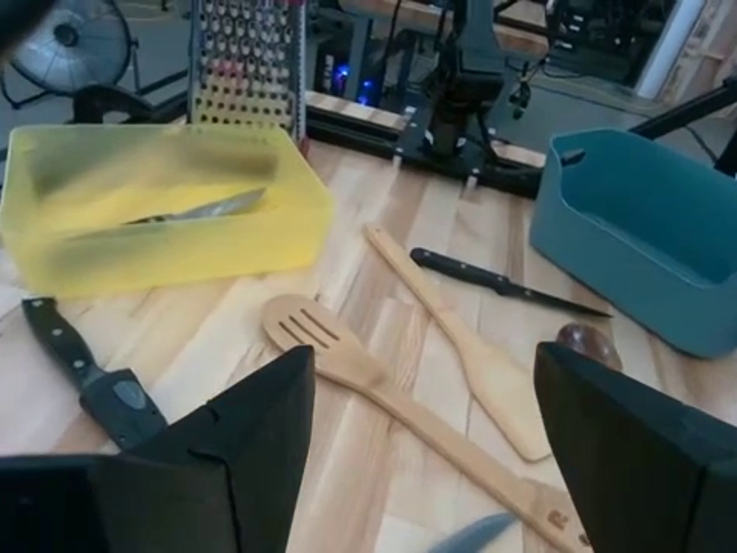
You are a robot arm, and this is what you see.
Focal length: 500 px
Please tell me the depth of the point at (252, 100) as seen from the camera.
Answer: 56.7 cm
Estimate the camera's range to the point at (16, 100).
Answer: 249.4 cm
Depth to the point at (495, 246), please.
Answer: 57.7 cm
